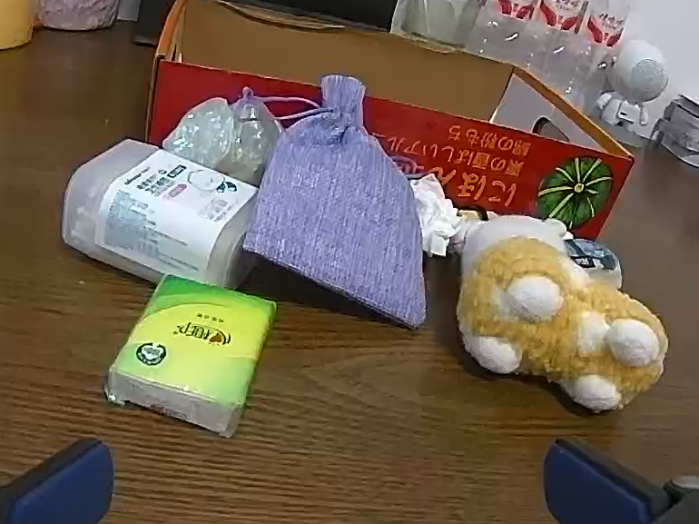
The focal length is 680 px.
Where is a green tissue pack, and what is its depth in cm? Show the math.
Position in the image: (189, 359)
Edge pixels: (131, 332), (253, 371)
Span in the image = sqrt((253 - 131)**2 + (371 - 332)**2) = 128 px
Real span ~ 4.8 cm
Distance from the camera = focal length * real span / span in the image = 680 * 4.8 / 128 = 25.5 cm
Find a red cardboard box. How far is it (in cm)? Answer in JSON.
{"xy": [502, 142], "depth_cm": 42.1}
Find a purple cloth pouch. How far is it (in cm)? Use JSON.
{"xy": [335, 215], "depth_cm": 31.7}
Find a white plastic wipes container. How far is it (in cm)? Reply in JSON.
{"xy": [143, 212], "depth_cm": 28.5}
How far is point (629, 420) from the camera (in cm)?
30.8
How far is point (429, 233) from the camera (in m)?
0.364
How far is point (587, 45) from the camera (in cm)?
75.6
